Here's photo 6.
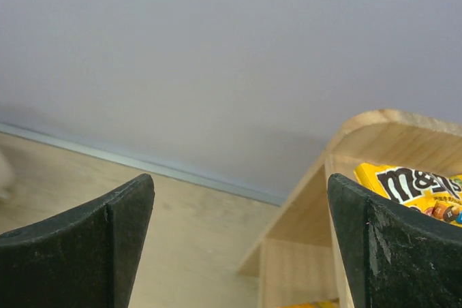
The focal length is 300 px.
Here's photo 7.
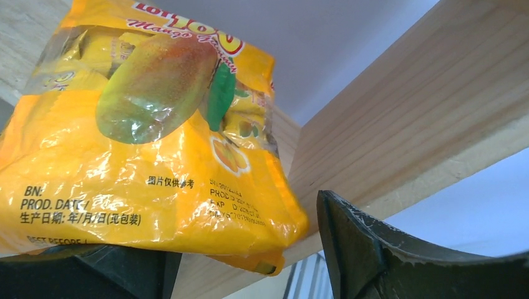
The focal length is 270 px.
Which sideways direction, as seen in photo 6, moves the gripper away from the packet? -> left
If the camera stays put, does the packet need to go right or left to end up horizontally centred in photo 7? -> right
